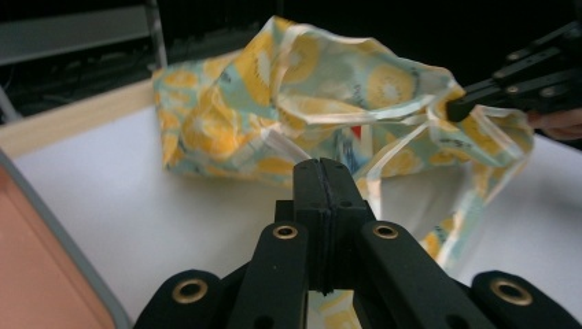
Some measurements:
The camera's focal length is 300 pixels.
the point at column 467, row 124 distance from lens: 250 mm.
farther one between the point at column 450, row 167 and the point at column 143, row 294: The point at column 450, row 167.
Euclidean distance the point at column 519, row 193 to the point at column 169, row 114: 412 mm.
the point at column 567, row 217 range from camera: 319 mm.
measured depth of the point at column 519, row 193: 337 mm.
the point at column 169, row 114 depth estimate: 345 mm.
